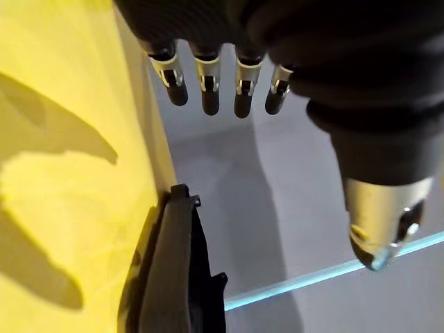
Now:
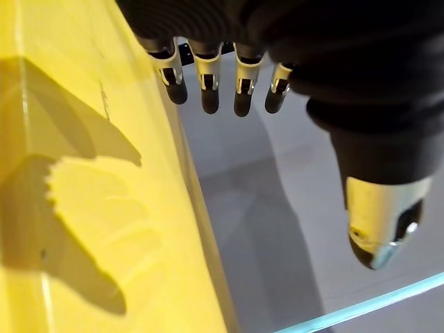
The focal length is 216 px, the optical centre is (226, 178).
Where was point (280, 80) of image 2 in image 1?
on the gripper
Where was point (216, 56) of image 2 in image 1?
on the gripper
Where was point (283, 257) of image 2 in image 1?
[252, 226]
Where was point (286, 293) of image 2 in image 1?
[252, 259]
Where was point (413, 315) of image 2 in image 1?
[363, 282]
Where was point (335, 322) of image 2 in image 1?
[294, 286]
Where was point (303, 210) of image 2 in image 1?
[276, 183]
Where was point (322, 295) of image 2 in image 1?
[285, 262]
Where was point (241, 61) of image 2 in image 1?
on the gripper
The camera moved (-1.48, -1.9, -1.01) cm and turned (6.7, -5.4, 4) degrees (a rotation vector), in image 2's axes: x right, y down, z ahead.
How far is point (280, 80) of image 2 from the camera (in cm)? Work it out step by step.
Match in image 1: it moves with the camera, so can't triangulate
Depth ≈ 16.7 cm
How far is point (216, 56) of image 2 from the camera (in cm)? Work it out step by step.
Match in image 1: it moves with the camera, so can't triangulate
Depth ≈ 14.5 cm
